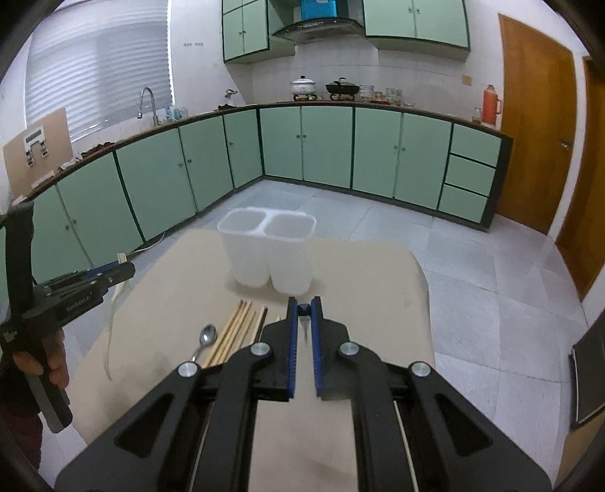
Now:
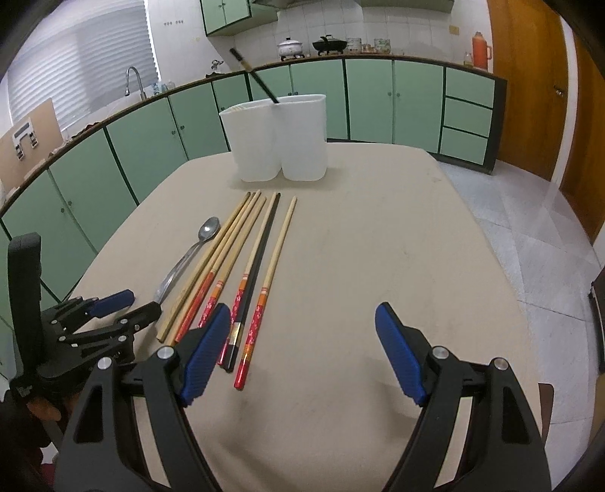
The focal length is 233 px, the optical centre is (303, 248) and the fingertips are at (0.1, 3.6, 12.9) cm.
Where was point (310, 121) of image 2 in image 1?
[296, 251]
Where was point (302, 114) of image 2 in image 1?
[290, 247]
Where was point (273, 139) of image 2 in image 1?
[264, 257]
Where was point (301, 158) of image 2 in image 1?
[287, 278]
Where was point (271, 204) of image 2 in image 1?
[259, 320]
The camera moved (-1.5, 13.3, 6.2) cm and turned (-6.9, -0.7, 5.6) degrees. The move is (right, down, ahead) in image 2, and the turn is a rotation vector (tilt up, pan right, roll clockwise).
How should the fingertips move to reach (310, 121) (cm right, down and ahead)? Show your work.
Match in image 1: (296, 251)
Lens distortion: too large to triangulate
Estimated depth ≈ 26.9 cm
Right of the camera ≈ 0.9 cm
Down from the camera ≈ -16.3 cm
From the fingertips = (right, down, depth) − fingertips = (0.9, -16.3, 26.9) − (0.1, 3.6, 12.9) = (0.8, -19.9, 14.0) cm
Would closing now pinch that exact spot? no
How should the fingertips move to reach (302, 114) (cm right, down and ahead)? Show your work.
Match in image 1: (290, 247)
Lens distortion: too large to triangulate
Estimated depth ≈ 26.0 cm
Right of the camera ≈ -0.1 cm
Down from the camera ≈ -16.8 cm
From the fingertips = (right, down, depth) − fingertips = (-0.1, -16.8, 26.0) − (0.1, 3.6, 12.9) = (-0.2, -20.4, 13.1) cm
Would closing now pinch that exact spot? no
